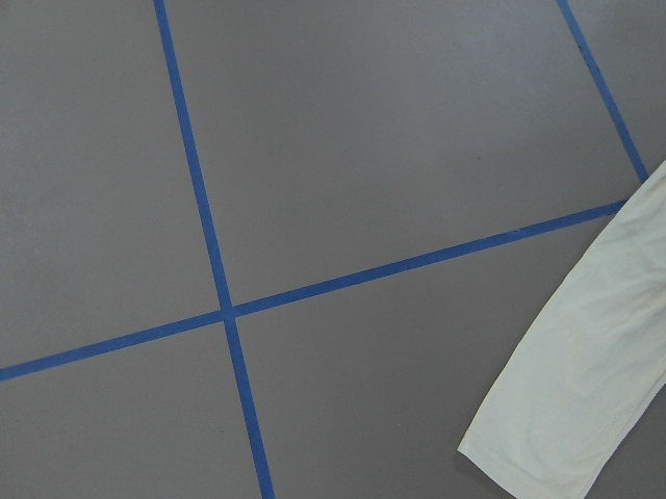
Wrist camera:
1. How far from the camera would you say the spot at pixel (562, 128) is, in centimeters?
About 46.1 centimeters
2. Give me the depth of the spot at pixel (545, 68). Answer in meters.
About 0.477 meters
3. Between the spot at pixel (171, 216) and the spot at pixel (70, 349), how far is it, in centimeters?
About 14.1 centimeters
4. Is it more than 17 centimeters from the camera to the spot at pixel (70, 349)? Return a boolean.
True
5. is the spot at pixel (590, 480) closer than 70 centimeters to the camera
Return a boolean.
True
